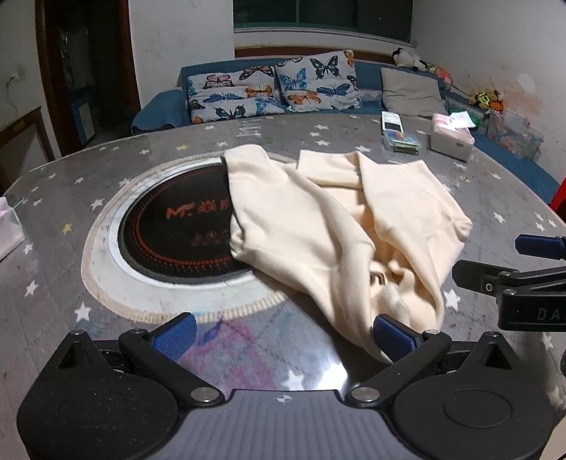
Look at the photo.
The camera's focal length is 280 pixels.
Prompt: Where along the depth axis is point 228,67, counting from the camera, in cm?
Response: 170.8

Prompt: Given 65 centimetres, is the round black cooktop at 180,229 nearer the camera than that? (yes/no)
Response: yes

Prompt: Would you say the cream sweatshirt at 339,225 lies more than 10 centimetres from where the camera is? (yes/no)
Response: yes

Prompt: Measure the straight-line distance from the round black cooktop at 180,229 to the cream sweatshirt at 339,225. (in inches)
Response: 6.8

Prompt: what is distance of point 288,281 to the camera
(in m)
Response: 0.217

